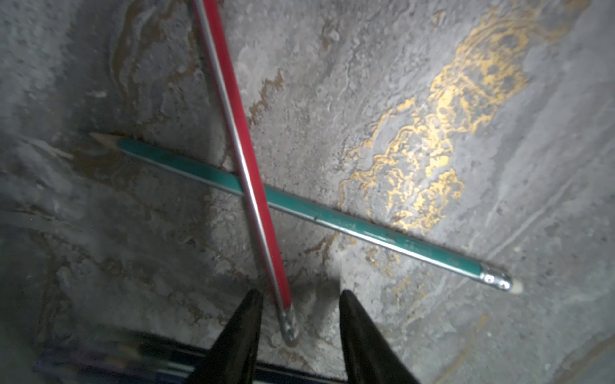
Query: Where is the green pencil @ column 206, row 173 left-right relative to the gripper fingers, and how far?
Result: 1.5 inches to the left
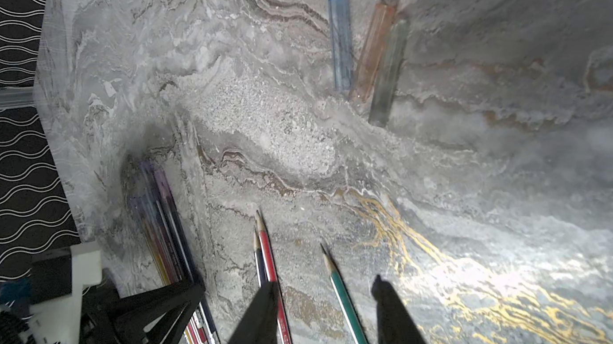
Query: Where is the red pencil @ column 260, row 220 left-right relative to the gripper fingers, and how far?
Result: 2.3 inches to the left
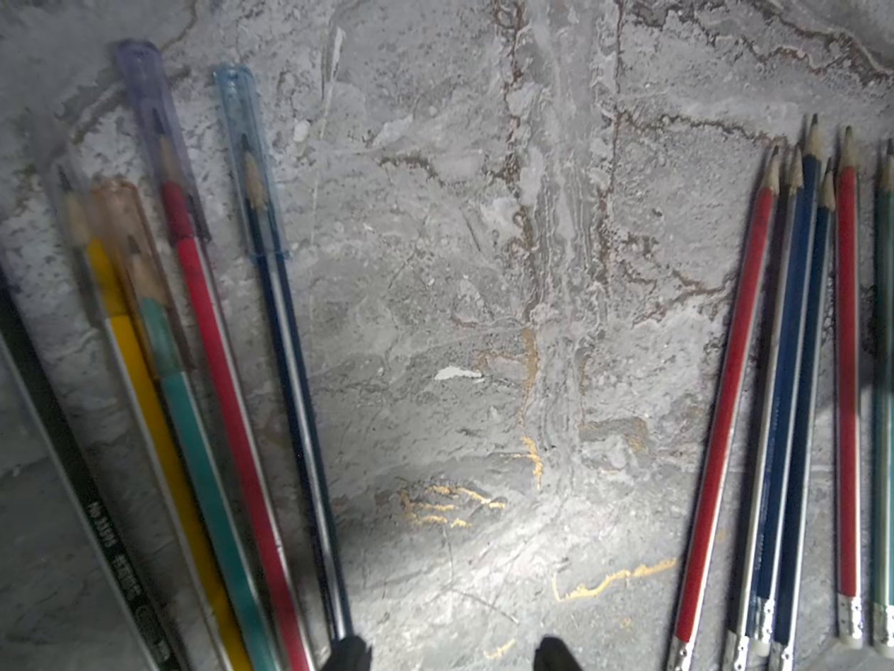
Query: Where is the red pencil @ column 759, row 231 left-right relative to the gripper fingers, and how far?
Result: 4.2 inches to the right
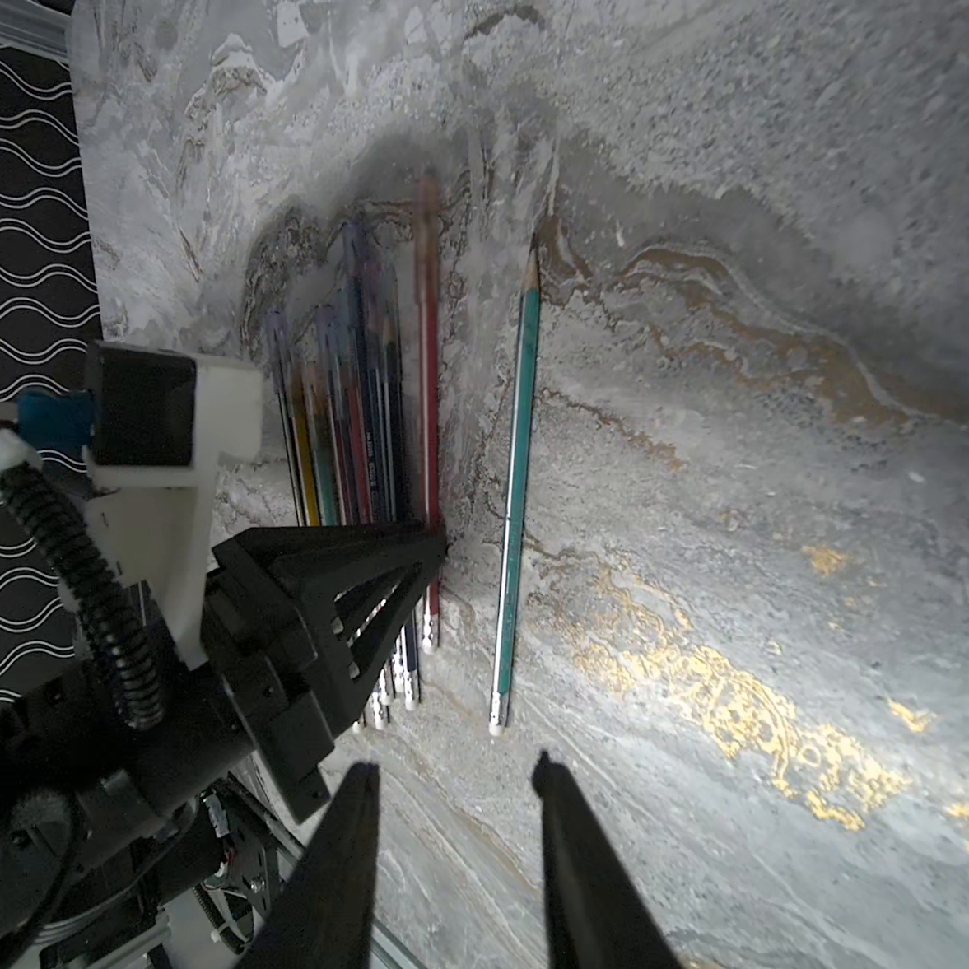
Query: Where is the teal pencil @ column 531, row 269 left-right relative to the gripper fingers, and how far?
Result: 0.9 inches to the right
